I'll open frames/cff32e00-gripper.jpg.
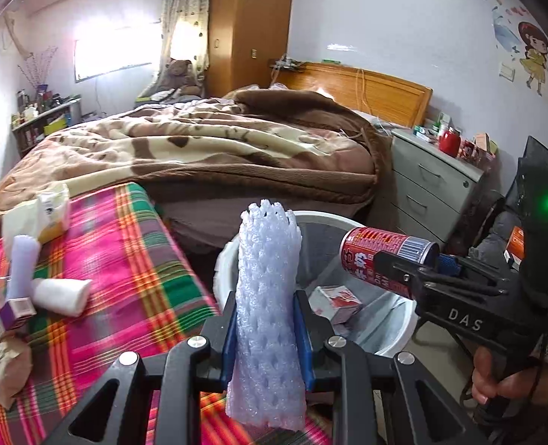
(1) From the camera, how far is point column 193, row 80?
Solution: Approximately 2.044 m.
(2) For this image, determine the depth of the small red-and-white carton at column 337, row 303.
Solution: Approximately 0.300 m.
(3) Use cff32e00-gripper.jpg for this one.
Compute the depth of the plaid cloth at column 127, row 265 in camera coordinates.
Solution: Approximately 0.232 m.
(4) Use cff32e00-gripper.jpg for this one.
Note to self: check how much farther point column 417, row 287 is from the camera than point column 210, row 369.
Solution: Approximately 0.053 m.
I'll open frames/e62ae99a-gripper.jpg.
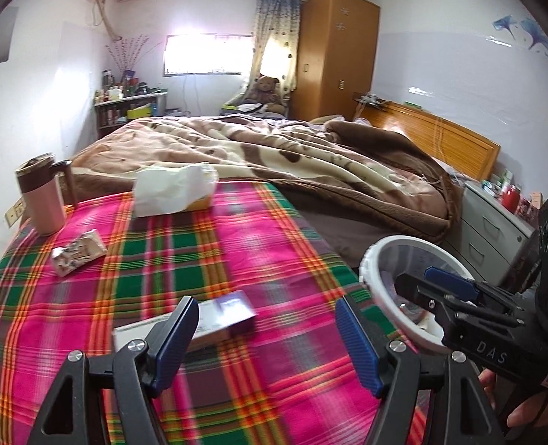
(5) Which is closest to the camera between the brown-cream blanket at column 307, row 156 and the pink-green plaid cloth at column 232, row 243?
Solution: The pink-green plaid cloth.
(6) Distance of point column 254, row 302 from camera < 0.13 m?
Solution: No.
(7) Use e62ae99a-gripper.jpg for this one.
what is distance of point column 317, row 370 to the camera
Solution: Approximately 0.177 m.
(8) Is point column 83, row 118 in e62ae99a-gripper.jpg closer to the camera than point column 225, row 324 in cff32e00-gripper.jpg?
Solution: No.
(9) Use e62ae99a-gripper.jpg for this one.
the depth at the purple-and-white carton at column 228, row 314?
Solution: Approximately 0.197 m.
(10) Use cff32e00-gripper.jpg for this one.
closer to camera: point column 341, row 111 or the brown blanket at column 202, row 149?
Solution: The brown blanket at column 202, row 149.
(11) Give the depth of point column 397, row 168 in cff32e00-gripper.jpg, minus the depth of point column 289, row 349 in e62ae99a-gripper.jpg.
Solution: 0.633 m.
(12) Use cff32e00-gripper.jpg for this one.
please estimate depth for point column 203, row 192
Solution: Approximately 0.499 m.
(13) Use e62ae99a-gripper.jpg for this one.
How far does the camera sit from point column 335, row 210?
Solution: Approximately 0.598 m.
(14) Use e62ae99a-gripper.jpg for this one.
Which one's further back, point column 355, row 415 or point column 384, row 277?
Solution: Point column 384, row 277.
